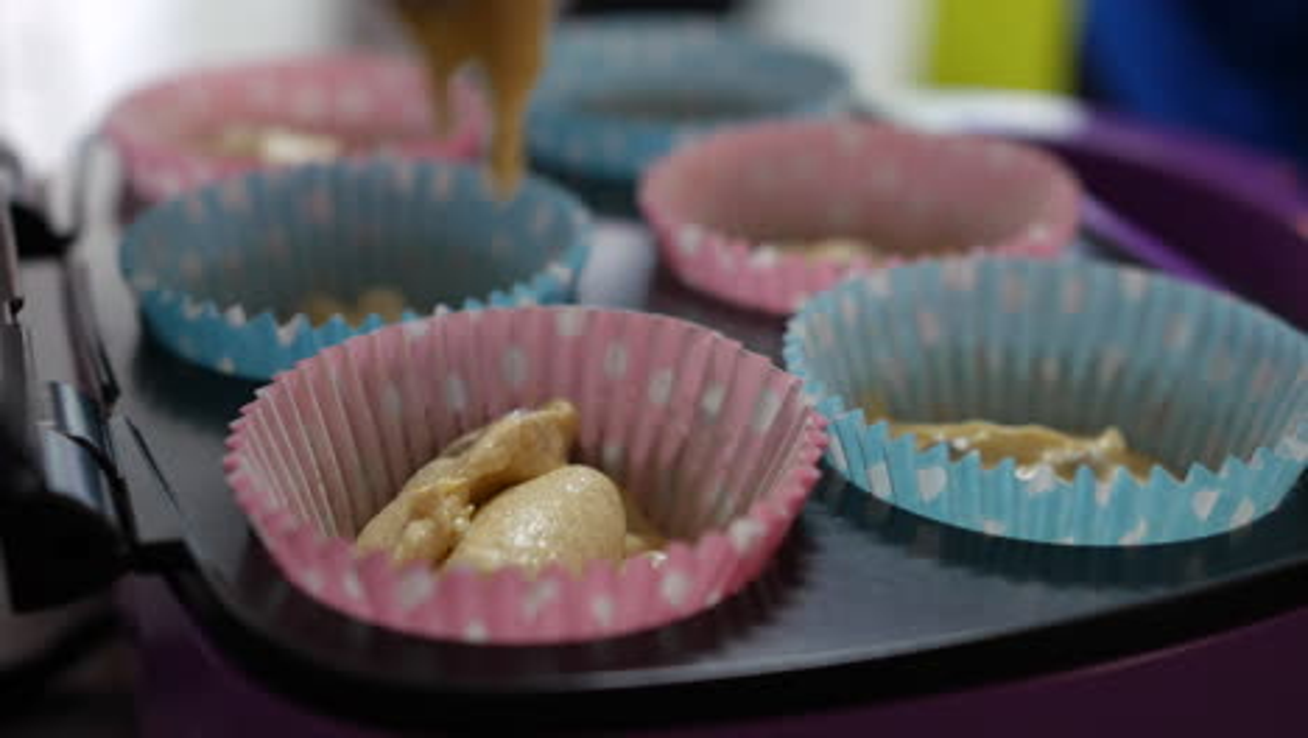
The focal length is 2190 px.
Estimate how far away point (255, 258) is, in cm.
32.2
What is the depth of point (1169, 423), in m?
0.287
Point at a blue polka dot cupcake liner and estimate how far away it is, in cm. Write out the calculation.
Pixel: (345, 252)
Endpoints: (127, 280), (585, 225)
Apparent size = √((585 - 127)² + (280 - 225)²) = 461 px
True size ≈ 6.8 cm
Distance = focal length · true size / apparent size = 2190 · 6.8 / 461 = 32.3 cm
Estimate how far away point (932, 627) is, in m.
0.230
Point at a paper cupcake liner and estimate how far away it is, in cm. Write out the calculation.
Pixel: (484, 370)
Endpoints: (227, 471), (820, 454)
Apparent size = √((820 - 227)² + (471 - 454)²) = 593 px
True size ≈ 7.0 cm
Distance = focal length · true size / apparent size = 2190 · 7.0 / 593 = 25.9 cm
